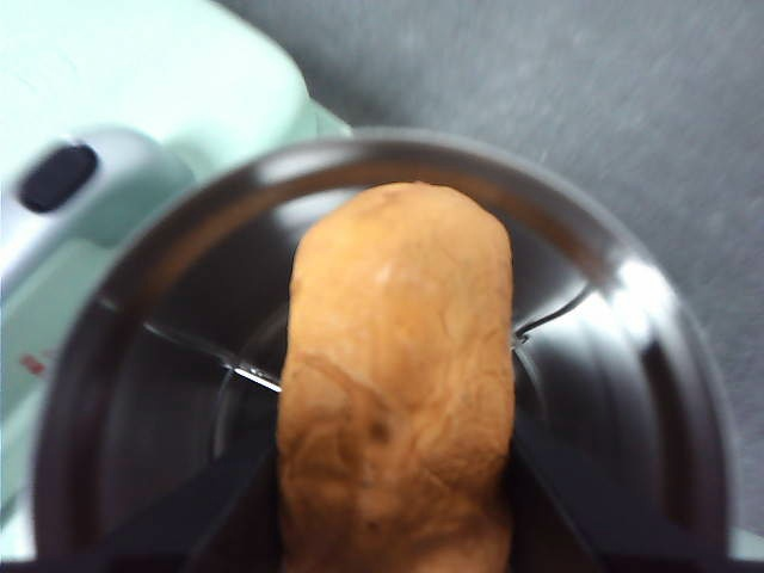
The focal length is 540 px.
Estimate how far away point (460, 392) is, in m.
0.084
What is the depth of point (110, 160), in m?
0.151
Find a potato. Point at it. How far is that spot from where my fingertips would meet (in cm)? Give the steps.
Where the fingertips would meet: pixel (395, 413), depth ~ 12.3 cm
Potato: pixel (400, 382), depth ~ 8.0 cm
Ahead = object depth - fingertip depth = 8.0 - 12.3 = -4.3 cm
Right of the fingertips ~ 0.0 cm
Down from the fingertips ~ -1.5 cm
Distance = sqrt(ahead**2 + right**2 + down**2) = sqrt((-4.3)**2 + 0.0**2 + (-1.5)**2) = 4.6 cm
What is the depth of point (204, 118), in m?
0.194
